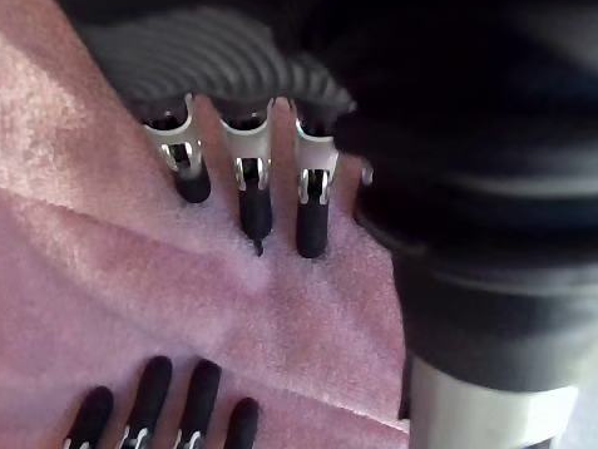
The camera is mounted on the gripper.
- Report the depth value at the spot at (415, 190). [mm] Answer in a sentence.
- The spot at (415, 190) lies at roughly 65 millimeters from the camera.
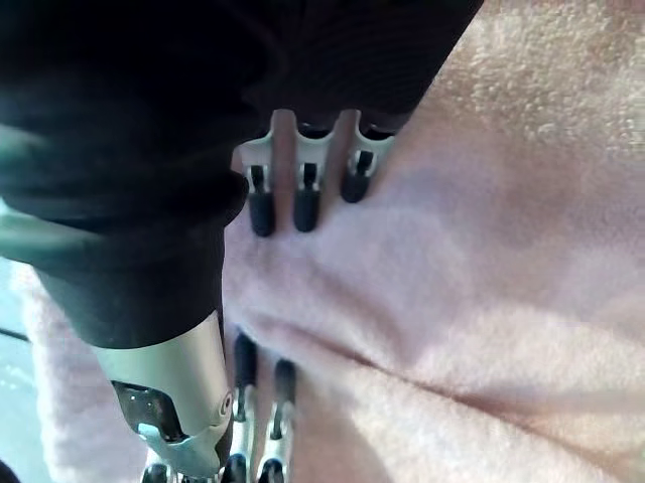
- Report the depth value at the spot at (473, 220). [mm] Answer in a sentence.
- The spot at (473, 220) lies at roughly 162 millimeters from the camera.
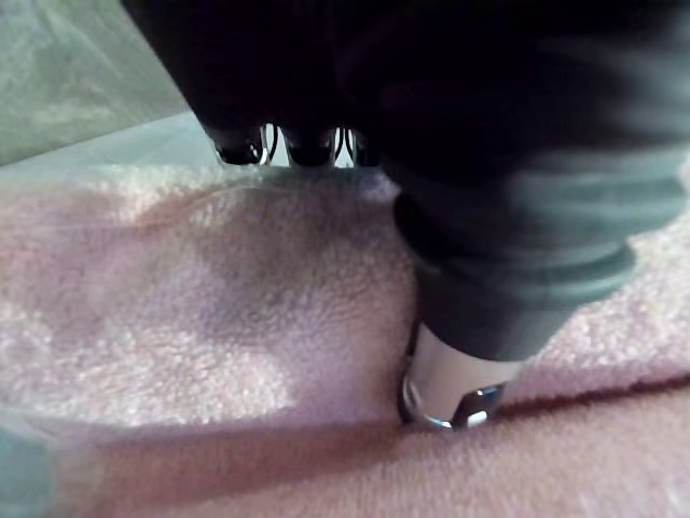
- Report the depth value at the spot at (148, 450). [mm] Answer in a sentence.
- The spot at (148, 450) lies at roughly 114 millimeters from the camera.
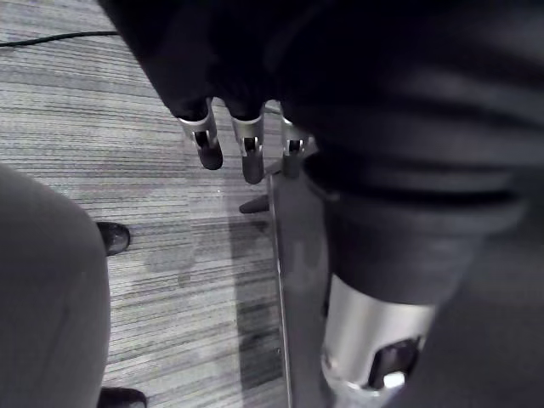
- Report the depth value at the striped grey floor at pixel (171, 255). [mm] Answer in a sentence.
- The striped grey floor at pixel (171, 255) lies at roughly 526 millimeters from the camera.
